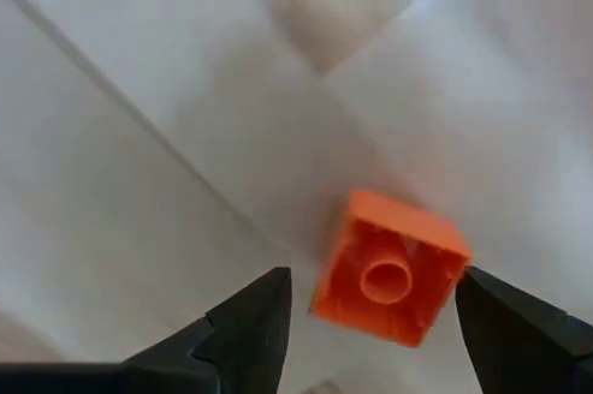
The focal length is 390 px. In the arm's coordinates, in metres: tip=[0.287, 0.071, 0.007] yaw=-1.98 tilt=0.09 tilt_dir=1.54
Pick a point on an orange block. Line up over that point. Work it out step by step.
Orange block: pixel (399, 257)
Where the gripper would land: (371, 285)
Offset right in the image ≈ 0.006 m
Offset up in the image ≈ 0.014 m
Image right, in the arm's axes = (cos(yaw), sin(yaw)) = (cos(-1.98), sin(-1.98)) = (-0.398, -0.917)
Image up, in the arm's axes = (-sin(yaw), cos(yaw)) = (0.917, -0.398)
Move = offset right × image right + offset up × image up = 0.006 × (-0.398, -0.917) + 0.014 × (0.917, -0.398) = (0.010, -0.011) m
Target = tip + move = (0.287, 0.071) + (0.010, -0.011) = (0.297, 0.060) m
Length of the move = √(0.010² + (-0.011)²) = 0.015 m
Lined up before the move (within 0.02 m)? 0.015 < 0.02, so yes
